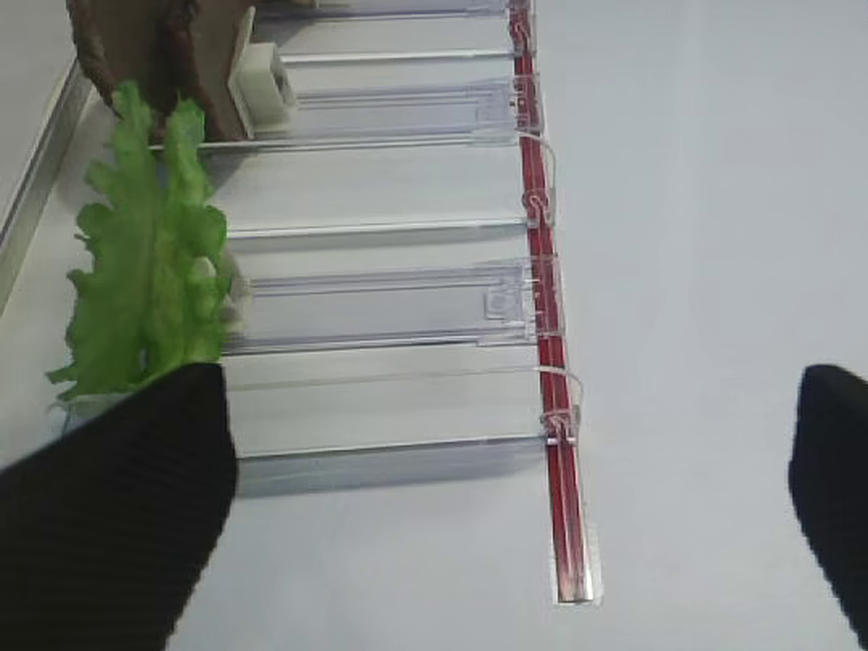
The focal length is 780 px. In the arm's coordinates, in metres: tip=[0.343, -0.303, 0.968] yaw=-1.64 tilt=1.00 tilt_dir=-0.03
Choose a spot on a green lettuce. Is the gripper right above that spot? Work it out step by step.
Green lettuce: pixel (155, 290)
Going straight down, the gripper lands at: (545, 615)
Error right in the image ≈ -0.125 m
Error up in the image ≈ 0.087 m
Image right, in the arm's axes = (cos(yaw), sin(yaw)) = (cos(-1.64), sin(-1.64)) = (-0.069, -0.998)
Image up, in the arm's axes = (-sin(yaw), cos(yaw)) = (0.998, -0.069)
Move = error right · image right + error up · image up = -0.125 · (-0.069, -0.998) + 0.087 · (0.998, -0.069) = (0.095, 0.119) m
New position = tip + move = (0.343, -0.303) + (0.095, 0.119) = (0.438, -0.184) m
Length of the move = √(0.095² + 0.119²) = 0.152 m
Lined up (within 0.02 m)? 0.152 ≥ 0.02, so no
